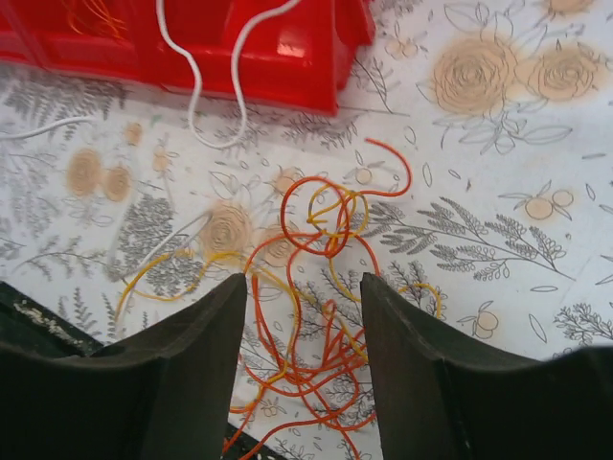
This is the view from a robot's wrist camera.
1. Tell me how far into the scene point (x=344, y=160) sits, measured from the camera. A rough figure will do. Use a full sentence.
Looking through the camera, point (x=344, y=160) is about 9 in away.
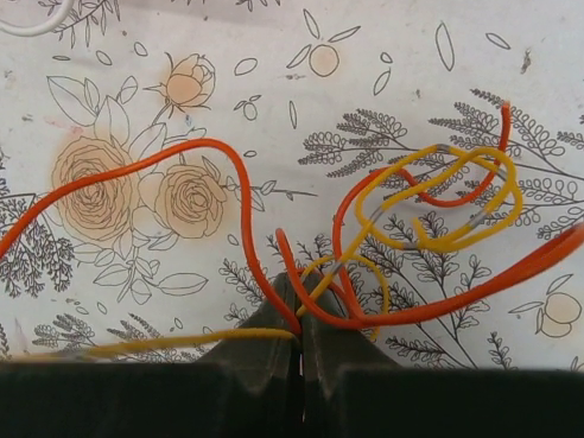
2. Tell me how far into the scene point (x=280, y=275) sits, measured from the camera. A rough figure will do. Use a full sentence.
Looking through the camera, point (x=280, y=275) is about 6 in away.
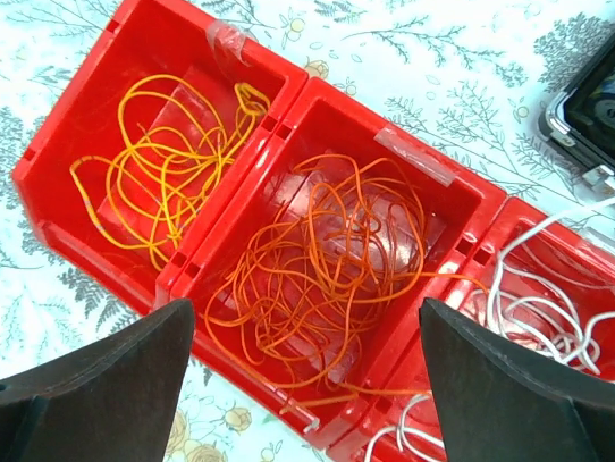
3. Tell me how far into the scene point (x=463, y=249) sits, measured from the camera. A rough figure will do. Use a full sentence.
Looking through the camera, point (x=463, y=249) is about 9 in away.
